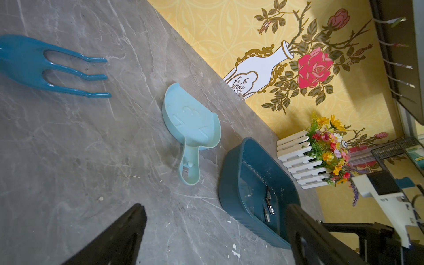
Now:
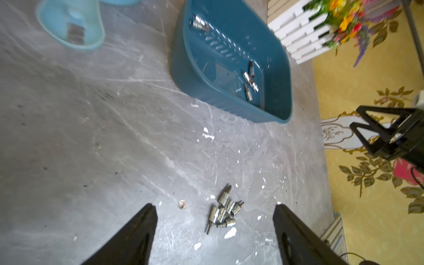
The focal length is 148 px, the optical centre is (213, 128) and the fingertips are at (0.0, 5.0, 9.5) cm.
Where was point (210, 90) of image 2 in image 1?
[246, 214]
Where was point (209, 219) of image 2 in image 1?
out of view
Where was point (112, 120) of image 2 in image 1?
[181, 227]
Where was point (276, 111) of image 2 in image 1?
[290, 239]
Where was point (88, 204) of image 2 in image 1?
out of view
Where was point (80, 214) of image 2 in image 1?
out of view
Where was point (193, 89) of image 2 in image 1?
[233, 210]
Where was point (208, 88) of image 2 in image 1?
[245, 212]
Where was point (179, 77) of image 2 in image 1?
[225, 200]
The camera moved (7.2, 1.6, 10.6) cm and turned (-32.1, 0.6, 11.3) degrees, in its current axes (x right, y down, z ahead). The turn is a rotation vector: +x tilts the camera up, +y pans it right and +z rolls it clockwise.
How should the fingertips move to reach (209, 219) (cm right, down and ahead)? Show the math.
In image 1: out of view, so can't triangulate
Estimated depth ≈ 21.5 cm
Right of the camera ≈ -0.5 cm
Down from the camera ≈ 12.4 cm
From the fingertips = (right, down, depth) - fingertips = (-0.5, 12.4, 21.5) - (0.0, 5.0, 9.5) = (-0.5, 7.4, 12.0) cm
Is that point where the fingertips would close? no
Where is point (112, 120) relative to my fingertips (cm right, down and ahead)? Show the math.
In image 1: (181, 227)
Lens distortion: small
Corrected for the turn = (181, 227) rotated by (32.1, -0.6, -11.3) degrees = (194, 136)
Parallax in x = 194 - 112 = 82 px
Pixels from centre = 194 - 213 = -19 px
Depth = (focal length × move right - pixels from centre × move ahead) / parallax = (148 × 7.2 - (-19) × 10.6) / 82 = (1065.6 - (-201.4)) / 82 = 1267 / 82 = 15.5 cm
Right of the camera = (x - centre x) × depth / focal length = (112 - 213) × 15.5 / 148 = -10.6 cm
Down from the camera = (y - centre y) × depth / focal length = (120 - 128) × 15.5 / 148 = -0.8 cm
From the fingertips = (right, down, depth) - fingertips = (-10.6, -0.8, 15.5) - (0.0, 5.0, 9.5) = (-10.6, -5.8, 6.0) cm
Is that point where the fingertips would close? no
